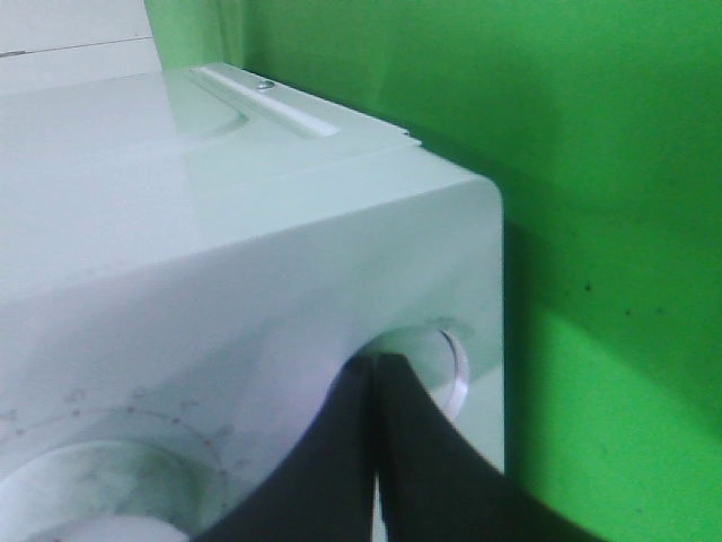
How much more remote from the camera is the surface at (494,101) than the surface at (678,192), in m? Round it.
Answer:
0.04 m
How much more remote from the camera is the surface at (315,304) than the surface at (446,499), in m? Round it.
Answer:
0.04 m
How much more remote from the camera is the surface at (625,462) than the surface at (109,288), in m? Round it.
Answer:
0.03 m
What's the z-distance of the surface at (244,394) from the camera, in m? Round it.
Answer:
0.11 m
